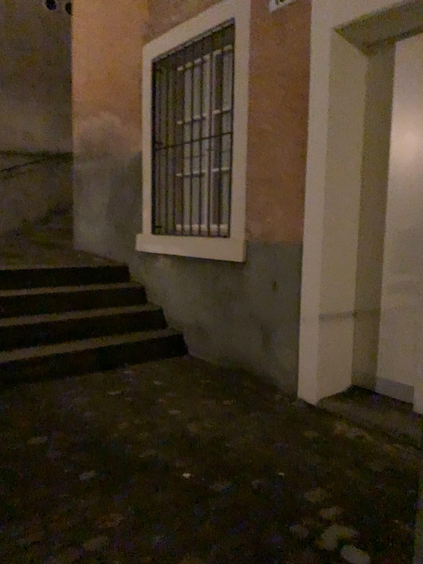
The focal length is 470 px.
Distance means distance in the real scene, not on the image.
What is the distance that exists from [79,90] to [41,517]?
4055mm

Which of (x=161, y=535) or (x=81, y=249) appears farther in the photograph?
(x=81, y=249)

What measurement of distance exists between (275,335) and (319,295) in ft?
1.31

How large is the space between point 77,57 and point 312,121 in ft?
9.90

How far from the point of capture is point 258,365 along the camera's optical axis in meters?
3.07

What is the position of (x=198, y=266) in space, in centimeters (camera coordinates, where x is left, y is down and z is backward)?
(9, -7, -351)

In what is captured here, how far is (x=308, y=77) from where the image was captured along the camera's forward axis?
8.46 feet

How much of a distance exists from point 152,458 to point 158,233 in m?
2.38

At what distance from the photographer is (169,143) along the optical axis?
13.1 ft

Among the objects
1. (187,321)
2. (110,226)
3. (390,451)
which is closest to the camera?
(390,451)

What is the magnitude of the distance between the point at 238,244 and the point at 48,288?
1632 millimetres

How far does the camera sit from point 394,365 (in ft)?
8.68

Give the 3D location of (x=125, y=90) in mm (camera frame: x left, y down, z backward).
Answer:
(812, -1771, -4504)

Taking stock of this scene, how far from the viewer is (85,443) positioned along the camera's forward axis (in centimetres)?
214

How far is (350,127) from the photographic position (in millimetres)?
2684

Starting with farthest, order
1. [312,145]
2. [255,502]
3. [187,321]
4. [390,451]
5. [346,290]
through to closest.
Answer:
[187,321] → [346,290] → [312,145] → [390,451] → [255,502]

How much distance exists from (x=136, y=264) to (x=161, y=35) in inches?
75.5

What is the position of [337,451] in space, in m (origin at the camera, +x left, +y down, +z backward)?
(-0.57, 0.79, -2.13)

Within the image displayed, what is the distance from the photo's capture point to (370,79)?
104 inches

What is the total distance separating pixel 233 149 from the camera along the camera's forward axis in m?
3.12

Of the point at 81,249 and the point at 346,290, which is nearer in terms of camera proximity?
the point at 346,290

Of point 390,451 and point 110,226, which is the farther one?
point 110,226

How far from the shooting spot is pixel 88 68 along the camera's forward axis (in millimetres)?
4535
